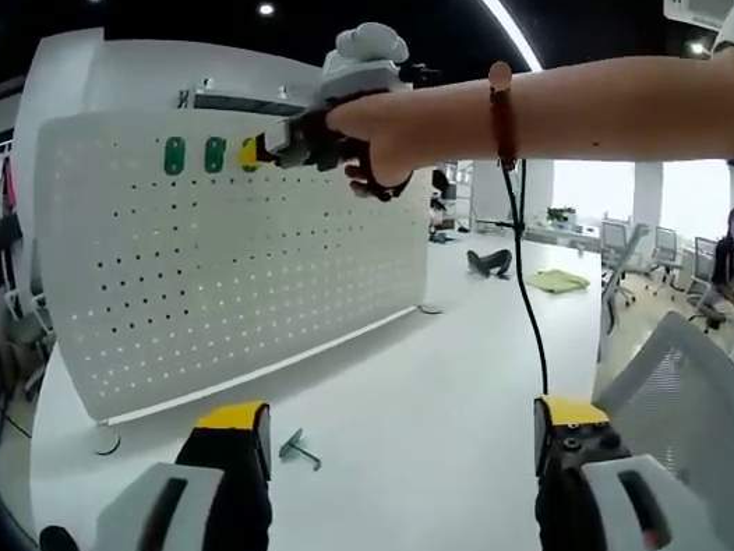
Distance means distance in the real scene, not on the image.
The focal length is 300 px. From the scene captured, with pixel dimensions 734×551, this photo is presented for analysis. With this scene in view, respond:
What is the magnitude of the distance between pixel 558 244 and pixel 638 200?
9.530ft

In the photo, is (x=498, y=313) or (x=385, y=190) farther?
(x=498, y=313)

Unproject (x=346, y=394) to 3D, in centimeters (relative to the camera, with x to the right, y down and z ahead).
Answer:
(-3.0, 16.4, 38.6)

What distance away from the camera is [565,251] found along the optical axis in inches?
58.67

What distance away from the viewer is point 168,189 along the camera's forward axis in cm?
27.3

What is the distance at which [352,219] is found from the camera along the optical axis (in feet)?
1.61

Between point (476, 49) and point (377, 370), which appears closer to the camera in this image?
point (377, 370)

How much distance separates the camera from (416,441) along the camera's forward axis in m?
0.30

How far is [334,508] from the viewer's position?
8.19 inches

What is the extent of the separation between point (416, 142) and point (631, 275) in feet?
19.06

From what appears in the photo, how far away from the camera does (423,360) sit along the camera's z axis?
47.1 cm

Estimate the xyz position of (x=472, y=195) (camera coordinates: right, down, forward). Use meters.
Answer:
(1.806, -1.378, 4.742)

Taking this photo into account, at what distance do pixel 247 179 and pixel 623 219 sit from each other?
5.85 m

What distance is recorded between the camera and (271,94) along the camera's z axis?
2.54m

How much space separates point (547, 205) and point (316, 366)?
5.54 m

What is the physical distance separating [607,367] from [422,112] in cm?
240.0

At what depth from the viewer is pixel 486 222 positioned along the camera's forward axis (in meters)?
2.07

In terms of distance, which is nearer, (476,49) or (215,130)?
(215,130)

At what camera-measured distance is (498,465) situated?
24.6 cm

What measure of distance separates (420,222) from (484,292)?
323 millimetres

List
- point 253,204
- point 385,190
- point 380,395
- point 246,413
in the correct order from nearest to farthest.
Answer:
point 246,413 → point 385,190 → point 253,204 → point 380,395

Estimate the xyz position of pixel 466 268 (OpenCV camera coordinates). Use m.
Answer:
(0.376, -0.025, 1.070)

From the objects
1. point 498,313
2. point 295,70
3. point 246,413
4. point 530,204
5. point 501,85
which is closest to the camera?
point 246,413
